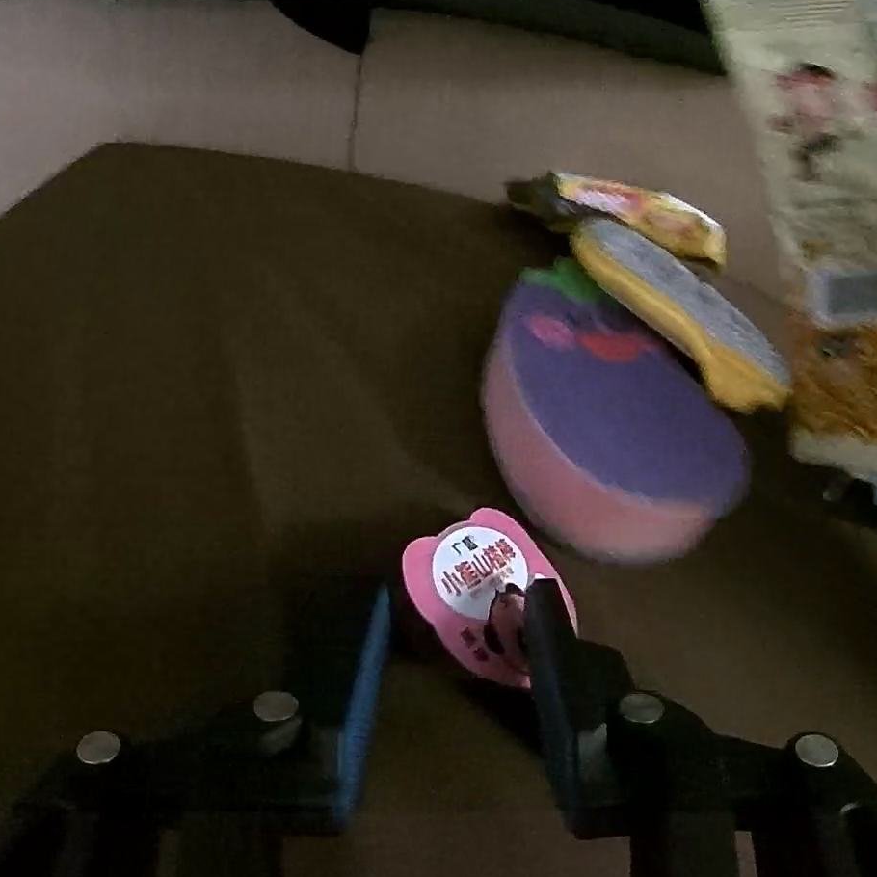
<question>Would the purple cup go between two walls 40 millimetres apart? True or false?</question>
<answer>False.</answer>
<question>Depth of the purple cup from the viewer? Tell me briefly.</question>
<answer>The depth is 147 millimetres.</answer>
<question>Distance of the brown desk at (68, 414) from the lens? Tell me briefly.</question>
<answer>About 151 millimetres from the camera.</answer>
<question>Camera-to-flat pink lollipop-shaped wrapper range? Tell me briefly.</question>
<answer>Its depth is about 118 millimetres.</answer>
